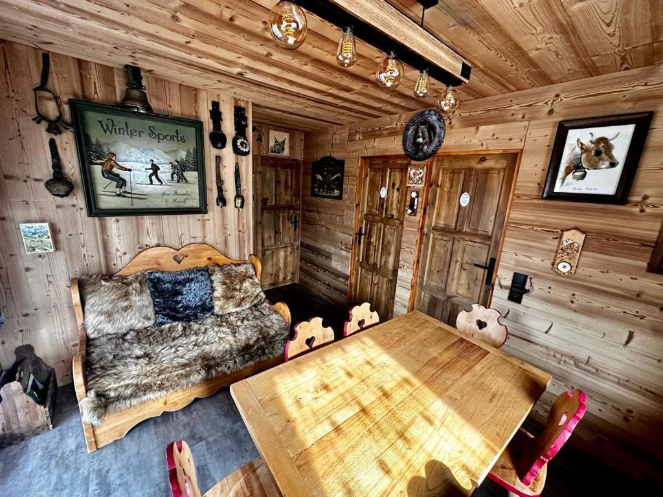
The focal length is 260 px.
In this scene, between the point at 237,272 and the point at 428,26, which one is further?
the point at 237,272

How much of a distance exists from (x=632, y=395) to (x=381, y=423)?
1.74 meters

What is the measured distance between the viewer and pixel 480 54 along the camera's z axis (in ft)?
4.69

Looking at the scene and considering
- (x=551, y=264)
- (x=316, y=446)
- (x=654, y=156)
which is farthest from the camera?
(x=551, y=264)

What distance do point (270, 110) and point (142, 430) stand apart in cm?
299

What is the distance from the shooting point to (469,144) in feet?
7.29

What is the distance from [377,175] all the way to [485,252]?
145cm

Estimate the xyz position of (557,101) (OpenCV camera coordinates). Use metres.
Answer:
(1.51, -0.98, 1.75)

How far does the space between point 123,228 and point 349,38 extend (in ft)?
7.57

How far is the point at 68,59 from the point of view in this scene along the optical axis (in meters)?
1.81

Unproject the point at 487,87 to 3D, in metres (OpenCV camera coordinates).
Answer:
(1.12, -1.15, 1.88)

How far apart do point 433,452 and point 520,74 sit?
212 cm

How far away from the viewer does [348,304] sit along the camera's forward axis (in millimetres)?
3574

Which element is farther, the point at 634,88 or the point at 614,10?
the point at 634,88

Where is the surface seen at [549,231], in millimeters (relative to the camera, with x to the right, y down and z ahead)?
(1521, -115, 1835)

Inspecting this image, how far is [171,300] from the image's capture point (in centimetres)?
222

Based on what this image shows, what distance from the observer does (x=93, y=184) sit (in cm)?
200

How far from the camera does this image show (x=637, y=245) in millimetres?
1534

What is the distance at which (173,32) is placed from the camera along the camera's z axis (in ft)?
4.57

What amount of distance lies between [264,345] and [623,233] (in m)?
2.50

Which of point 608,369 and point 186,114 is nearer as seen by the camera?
point 608,369

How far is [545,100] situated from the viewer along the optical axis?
1.80 m

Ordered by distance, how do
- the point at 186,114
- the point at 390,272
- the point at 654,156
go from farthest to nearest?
the point at 390,272 > the point at 186,114 > the point at 654,156
